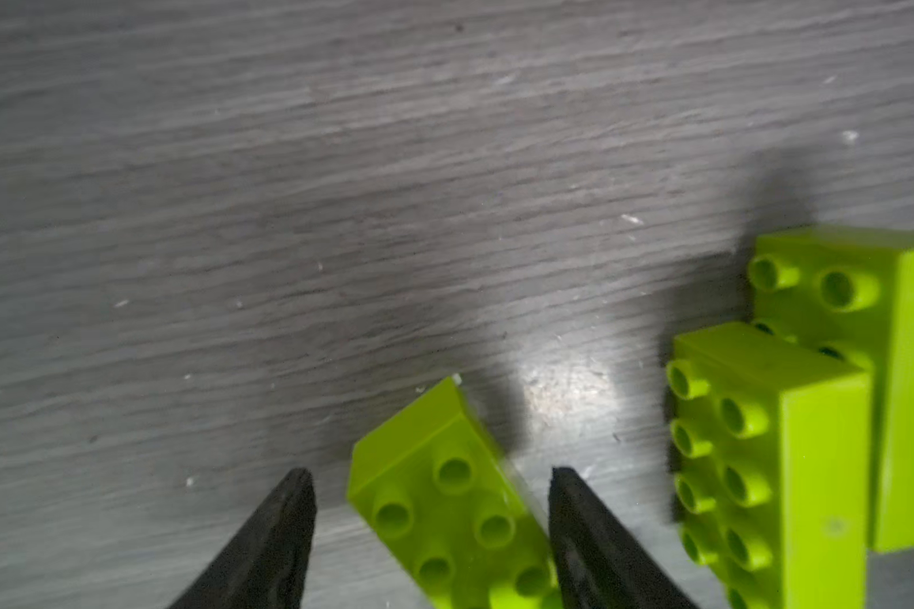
* **finger-to-studs-up brick gap (mm):** 14
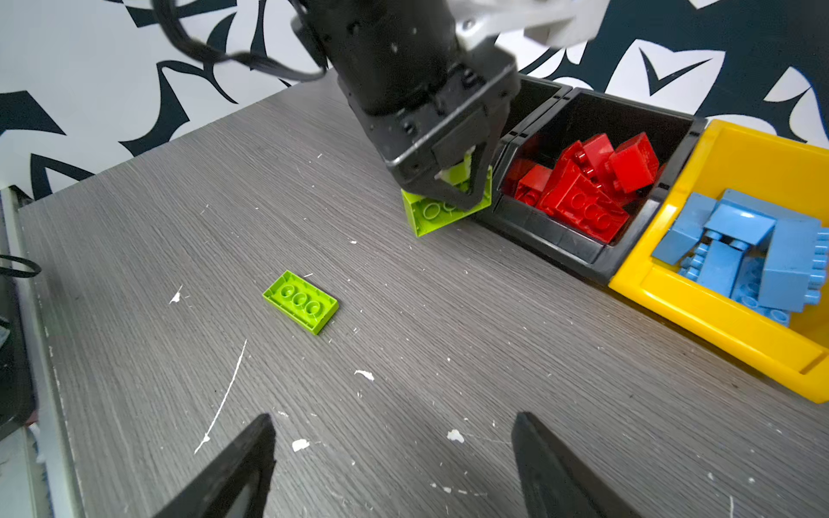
* **finger-to-joined black containers located at x=556, y=242 gap (mm):** 215
